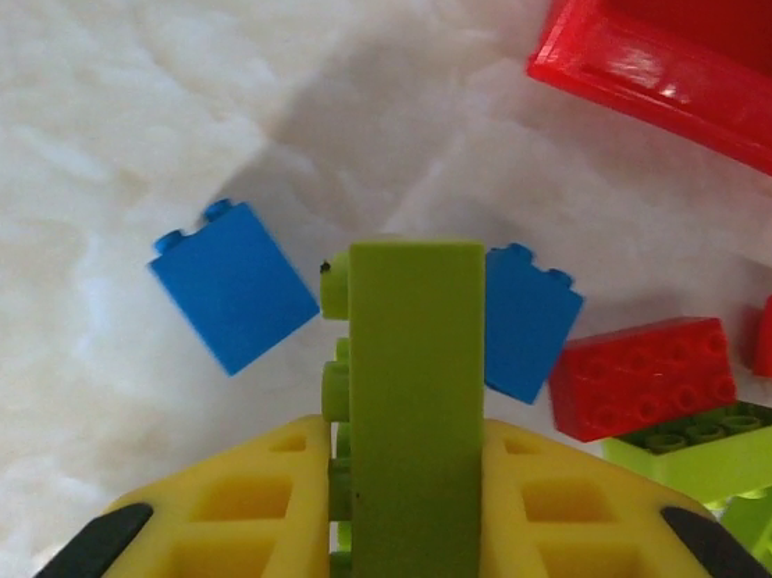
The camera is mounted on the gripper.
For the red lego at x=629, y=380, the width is 3 centimetres.
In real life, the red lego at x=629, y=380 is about 7 centimetres long.
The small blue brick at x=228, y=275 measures 3 centimetres across.
